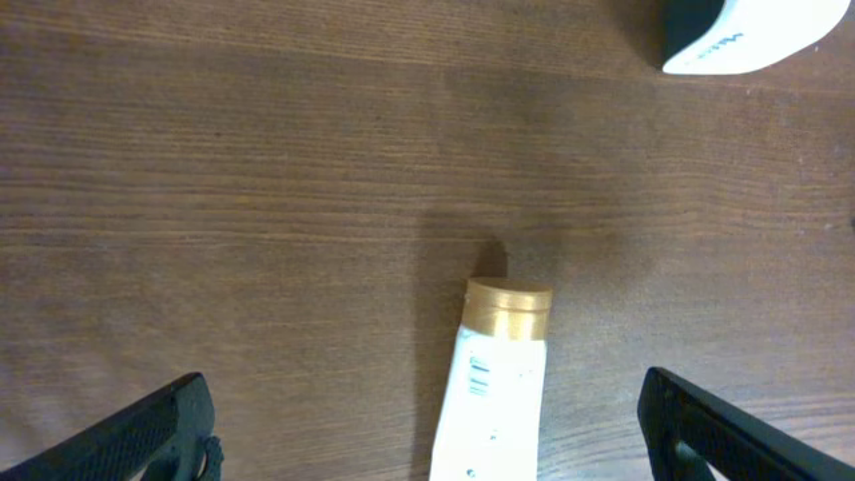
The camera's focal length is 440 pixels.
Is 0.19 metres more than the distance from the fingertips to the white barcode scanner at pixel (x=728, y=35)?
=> no
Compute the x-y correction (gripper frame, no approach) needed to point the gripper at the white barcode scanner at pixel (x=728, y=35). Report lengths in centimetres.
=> right: 17.4, up: 7.0
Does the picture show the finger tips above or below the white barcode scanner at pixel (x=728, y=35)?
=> below
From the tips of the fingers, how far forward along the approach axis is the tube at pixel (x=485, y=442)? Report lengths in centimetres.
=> 9.5
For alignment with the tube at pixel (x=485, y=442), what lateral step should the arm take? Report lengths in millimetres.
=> right: 32
